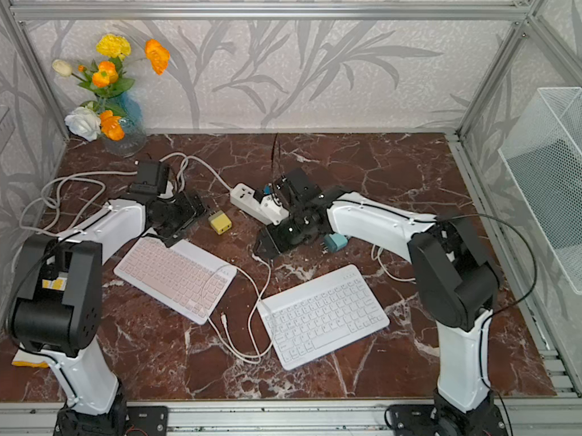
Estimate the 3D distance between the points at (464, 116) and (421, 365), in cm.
73.6
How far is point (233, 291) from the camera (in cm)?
92.2
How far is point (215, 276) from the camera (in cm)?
93.7
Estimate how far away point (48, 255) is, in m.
0.530
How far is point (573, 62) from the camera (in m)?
0.844
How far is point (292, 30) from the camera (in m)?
1.030
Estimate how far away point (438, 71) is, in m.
1.126
